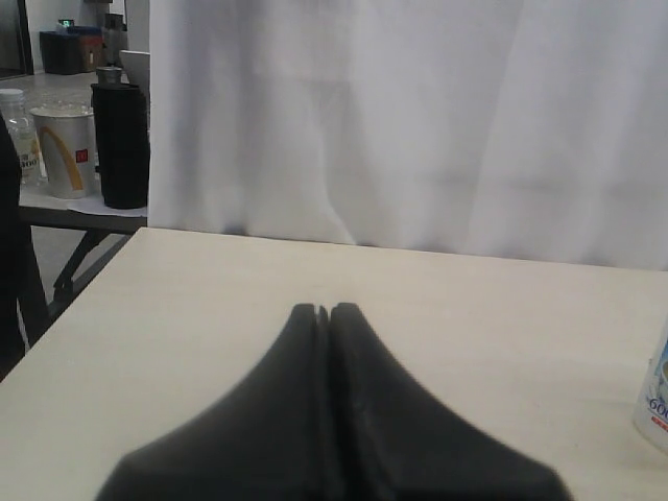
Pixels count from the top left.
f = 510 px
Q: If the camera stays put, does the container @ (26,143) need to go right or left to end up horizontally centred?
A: right
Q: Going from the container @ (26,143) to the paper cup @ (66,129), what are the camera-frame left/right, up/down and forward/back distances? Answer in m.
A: 0.097 metres to the right, 0.010 metres up and 0.066 metres back
